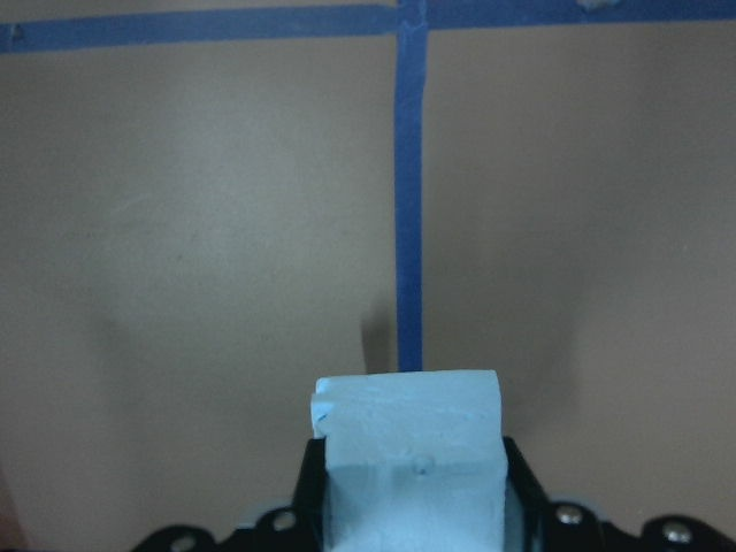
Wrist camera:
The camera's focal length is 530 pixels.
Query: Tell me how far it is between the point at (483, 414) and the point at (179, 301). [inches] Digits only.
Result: 5.0
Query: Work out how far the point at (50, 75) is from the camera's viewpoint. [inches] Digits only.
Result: 7.6
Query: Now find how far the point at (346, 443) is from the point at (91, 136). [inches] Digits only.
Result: 5.7
